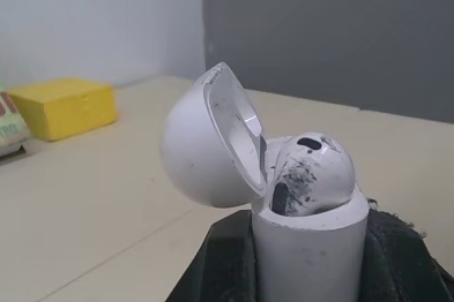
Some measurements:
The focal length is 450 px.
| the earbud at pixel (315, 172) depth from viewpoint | 2.9 inches |
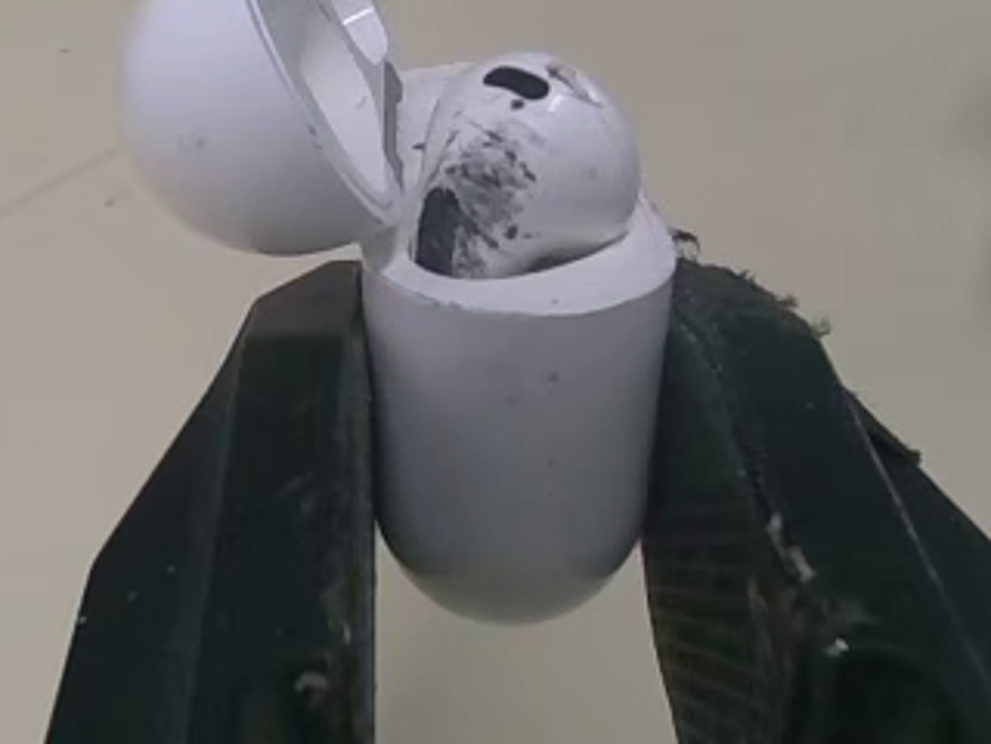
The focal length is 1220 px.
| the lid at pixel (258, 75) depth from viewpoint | 2.7 inches |
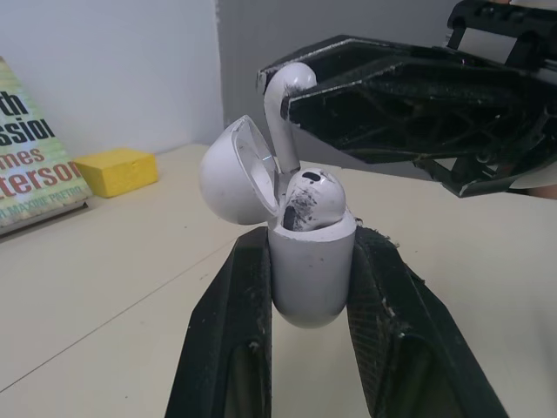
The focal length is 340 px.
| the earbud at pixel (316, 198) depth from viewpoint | 2.9 inches |
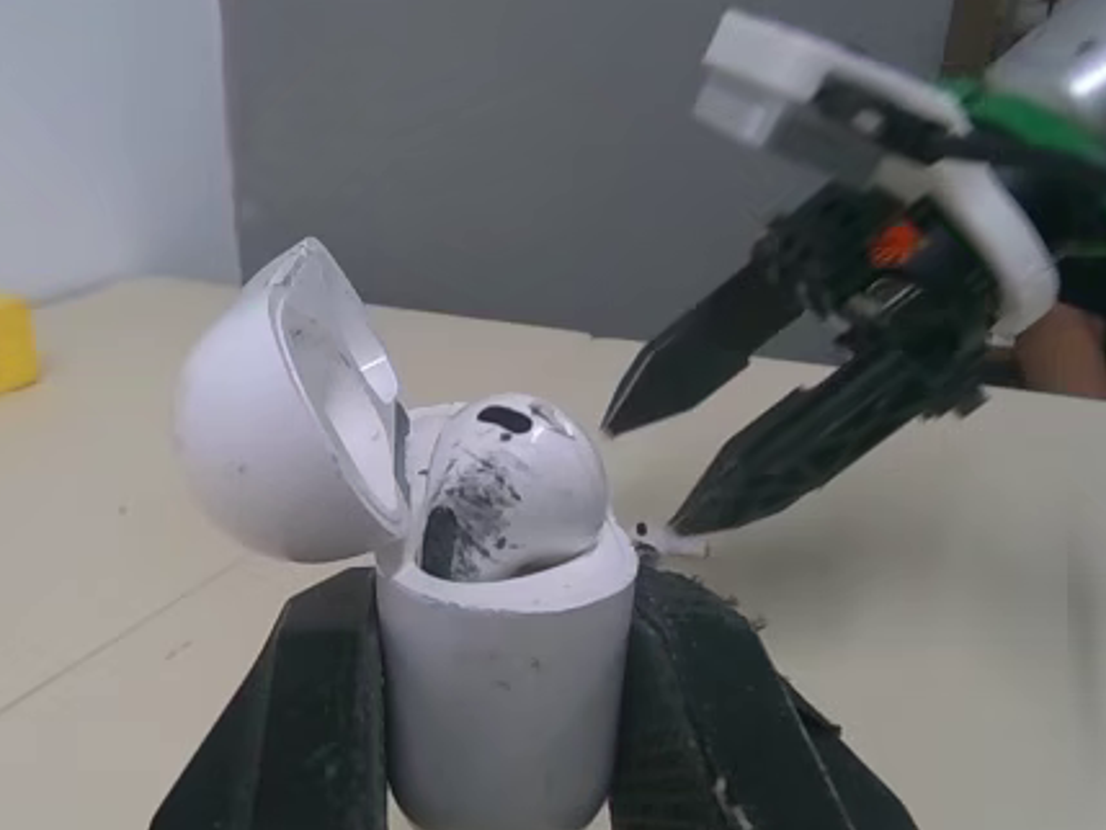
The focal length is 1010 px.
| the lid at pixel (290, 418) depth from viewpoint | 2.9 inches |
